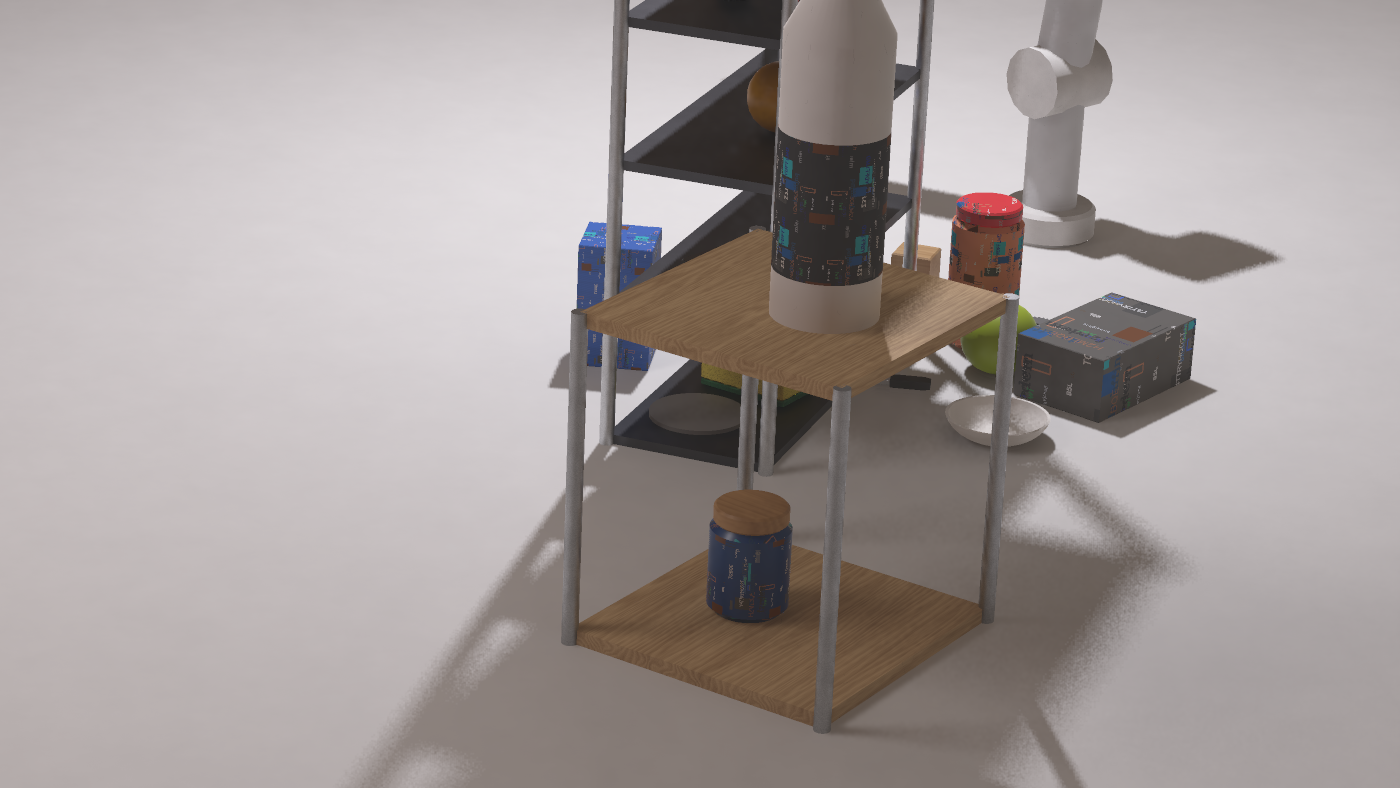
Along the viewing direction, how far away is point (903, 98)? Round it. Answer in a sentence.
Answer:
Along the camera's viewing axis, point (903, 98) is 15 ft out.
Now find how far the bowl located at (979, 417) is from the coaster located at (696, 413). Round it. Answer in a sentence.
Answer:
The coaster located at (696, 413) and the bowl located at (979, 417) are 1 ft apart.
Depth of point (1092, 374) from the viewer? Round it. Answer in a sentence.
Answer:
From the viewpoint of this photo, point (1092, 374) is 12 ft away.
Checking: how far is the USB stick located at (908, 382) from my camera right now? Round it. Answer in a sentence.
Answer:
The camera is separated from the USB stick located at (908, 382) by 12 ft.
